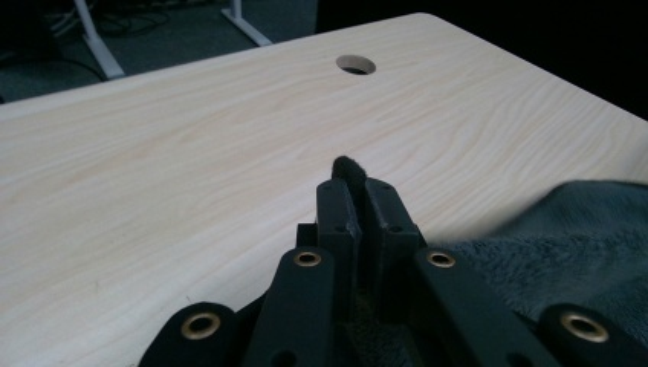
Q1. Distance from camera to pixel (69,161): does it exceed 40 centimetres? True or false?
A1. False.

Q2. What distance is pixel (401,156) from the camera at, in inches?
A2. 11.9

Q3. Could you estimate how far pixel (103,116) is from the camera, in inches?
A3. 11.3

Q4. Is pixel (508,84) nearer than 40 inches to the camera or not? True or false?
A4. True.

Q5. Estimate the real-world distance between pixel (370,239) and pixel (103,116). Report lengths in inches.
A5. 11.5

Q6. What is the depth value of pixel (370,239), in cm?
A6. 9.0

